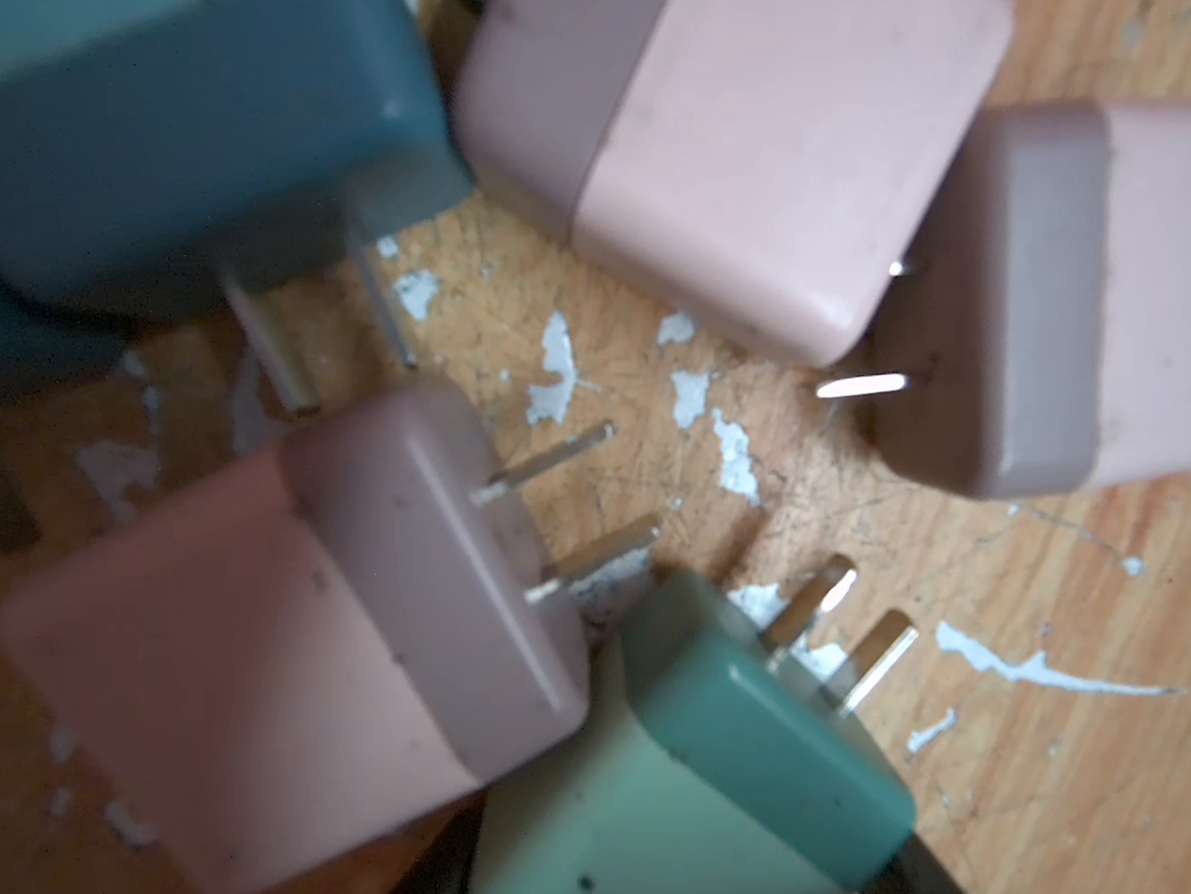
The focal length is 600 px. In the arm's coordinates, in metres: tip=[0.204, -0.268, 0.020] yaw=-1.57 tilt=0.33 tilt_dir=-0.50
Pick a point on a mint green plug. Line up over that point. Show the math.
Mint green plug: at (637, 867)
Going straight down, the gripper lands at: (665, 814)
Gap right in the picture ≈ -0.007 m
Gap up in the picture ≈ 0.013 m (as if seen from straight overhead; perspective puts the point's pixel below the landing spot)
Picture right, in the arm's axes = (cos(yaw), sin(yaw)) = (cos(-1.57), sin(-1.57)) = (0.001, -1.000)
Picture up, in the arm's axes = (-sin(yaw), cos(yaw)) = (1.000, 0.001)
Move = gap right × picture right + gap up × picture up = -0.007 × (0.001, -1.000) + 0.013 × (1.000, 0.001) = (0.013, 0.007) m
Target = tip + move = (0.204, -0.268) + (0.013, 0.007) = (0.217, -0.261) m
Length of the move = √(0.013² + 0.007²) = 0.015 m
Already lined up (within 0.02 m)? 0.015 < 0.02, so yes
